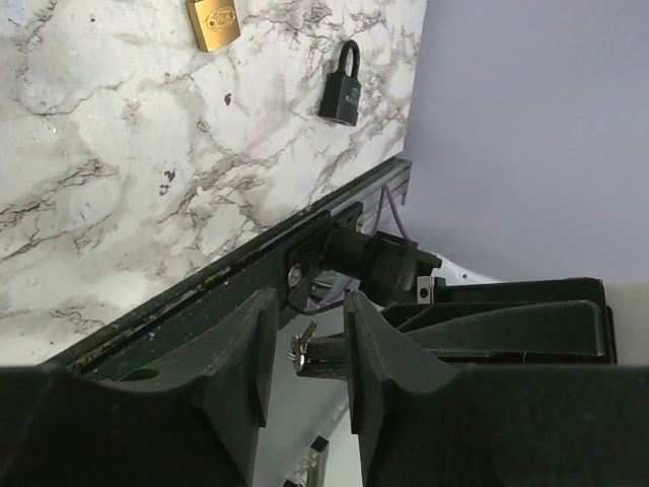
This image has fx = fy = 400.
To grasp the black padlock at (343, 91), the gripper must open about 41 millimeters.
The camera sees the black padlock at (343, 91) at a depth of 431 millimeters.
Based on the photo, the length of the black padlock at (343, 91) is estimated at 93 millimeters.
